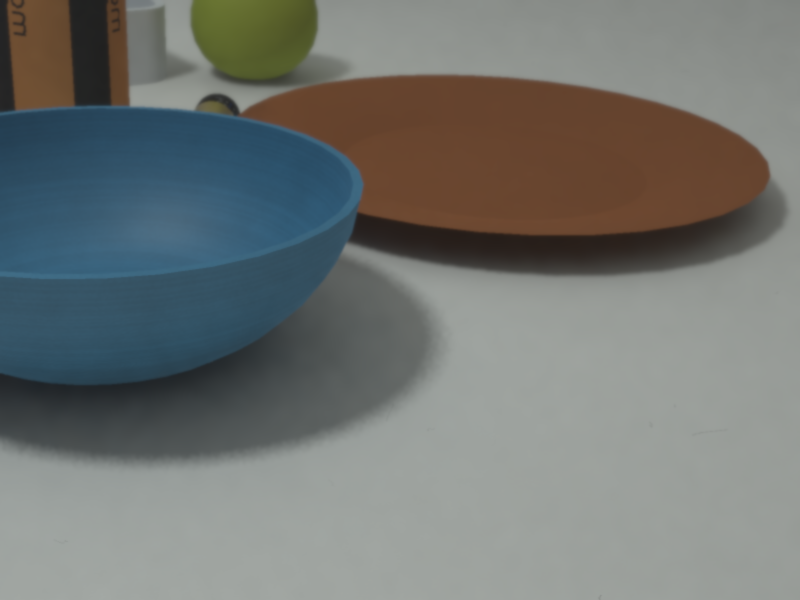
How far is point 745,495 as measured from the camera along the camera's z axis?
1.045 ft

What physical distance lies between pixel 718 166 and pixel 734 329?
0.143 metres

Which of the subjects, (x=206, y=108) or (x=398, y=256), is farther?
(x=206, y=108)

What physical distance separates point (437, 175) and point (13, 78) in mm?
177

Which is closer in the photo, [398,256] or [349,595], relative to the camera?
[349,595]

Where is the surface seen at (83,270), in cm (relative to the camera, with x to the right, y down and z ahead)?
(-10.6, -1.0, 41.8)

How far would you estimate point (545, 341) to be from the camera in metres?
0.397

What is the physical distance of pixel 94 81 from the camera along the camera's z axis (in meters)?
0.495

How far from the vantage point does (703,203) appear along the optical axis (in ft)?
1.596

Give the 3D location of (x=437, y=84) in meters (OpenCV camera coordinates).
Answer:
(0.019, -0.110, 0.636)

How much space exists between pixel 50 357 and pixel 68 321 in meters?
0.017

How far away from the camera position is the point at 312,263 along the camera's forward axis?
33.7 cm

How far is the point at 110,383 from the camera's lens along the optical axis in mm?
343

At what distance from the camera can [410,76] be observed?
64.0cm

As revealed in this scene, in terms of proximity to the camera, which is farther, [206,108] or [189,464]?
[206,108]

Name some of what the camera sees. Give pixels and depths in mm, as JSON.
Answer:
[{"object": "bowl", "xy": [156, 219], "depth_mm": 432}]

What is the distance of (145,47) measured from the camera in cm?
65.6

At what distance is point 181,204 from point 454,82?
244 millimetres
